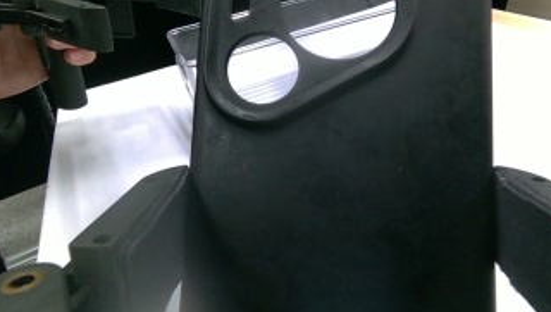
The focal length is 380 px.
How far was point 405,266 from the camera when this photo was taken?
0.08 meters

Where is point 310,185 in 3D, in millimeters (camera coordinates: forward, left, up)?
(81, -8, -6)

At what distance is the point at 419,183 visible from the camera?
0.262 feet

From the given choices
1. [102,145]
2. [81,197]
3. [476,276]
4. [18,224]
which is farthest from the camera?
[18,224]

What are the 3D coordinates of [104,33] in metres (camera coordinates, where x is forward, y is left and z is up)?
(0.200, 0.088, 0.063)

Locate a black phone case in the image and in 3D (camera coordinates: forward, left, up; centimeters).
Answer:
[345,181], at (8.1, -1.5, -0.6)

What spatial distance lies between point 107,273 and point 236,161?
34mm

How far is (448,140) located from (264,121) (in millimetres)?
41

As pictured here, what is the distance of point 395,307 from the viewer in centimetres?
7.8

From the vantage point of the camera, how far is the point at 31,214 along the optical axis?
5.181 ft

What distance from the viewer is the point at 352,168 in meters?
0.08

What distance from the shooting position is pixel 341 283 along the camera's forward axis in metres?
0.08

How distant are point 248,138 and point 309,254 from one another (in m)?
0.03

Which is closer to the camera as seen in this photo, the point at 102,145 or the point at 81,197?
the point at 81,197

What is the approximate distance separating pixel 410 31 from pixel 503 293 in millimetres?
144

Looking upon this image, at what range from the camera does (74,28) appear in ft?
0.65

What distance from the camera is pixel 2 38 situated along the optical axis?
27.9cm

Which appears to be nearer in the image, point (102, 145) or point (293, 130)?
point (293, 130)
